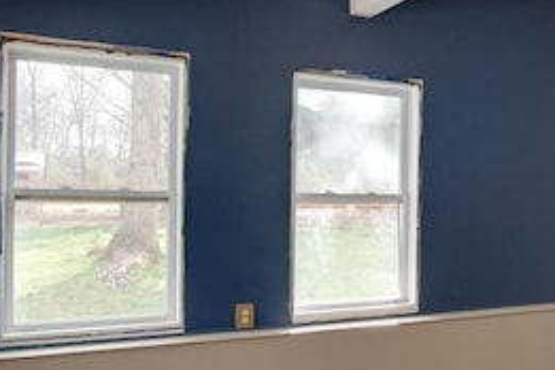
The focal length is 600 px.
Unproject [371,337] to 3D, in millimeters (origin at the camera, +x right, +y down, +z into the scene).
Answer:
(521, 835, 3242)

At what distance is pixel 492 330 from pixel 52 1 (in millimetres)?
2974

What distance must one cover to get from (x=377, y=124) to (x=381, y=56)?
389mm

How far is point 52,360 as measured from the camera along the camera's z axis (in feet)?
8.85

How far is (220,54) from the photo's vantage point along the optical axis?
10.2 ft

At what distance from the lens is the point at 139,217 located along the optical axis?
3.02 m

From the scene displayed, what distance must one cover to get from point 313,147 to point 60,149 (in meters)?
1.28

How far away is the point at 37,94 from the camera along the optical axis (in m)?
2.87

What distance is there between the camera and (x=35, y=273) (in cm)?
285

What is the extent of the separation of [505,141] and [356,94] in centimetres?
108

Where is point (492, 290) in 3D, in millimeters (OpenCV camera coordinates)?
(1372, 670, 3700)

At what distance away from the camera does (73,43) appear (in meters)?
2.87

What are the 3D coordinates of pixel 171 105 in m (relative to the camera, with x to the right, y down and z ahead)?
(-0.51, -0.39, 3.07)

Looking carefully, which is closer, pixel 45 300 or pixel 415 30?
pixel 45 300

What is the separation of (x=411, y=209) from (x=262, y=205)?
951 mm

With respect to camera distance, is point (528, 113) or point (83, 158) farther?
point (528, 113)

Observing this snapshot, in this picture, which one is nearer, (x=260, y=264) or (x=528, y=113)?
(x=260, y=264)

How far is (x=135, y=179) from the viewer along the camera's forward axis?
9.89 ft

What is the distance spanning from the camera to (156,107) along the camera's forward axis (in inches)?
120

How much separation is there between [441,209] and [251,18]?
156cm

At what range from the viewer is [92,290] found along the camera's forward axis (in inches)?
116
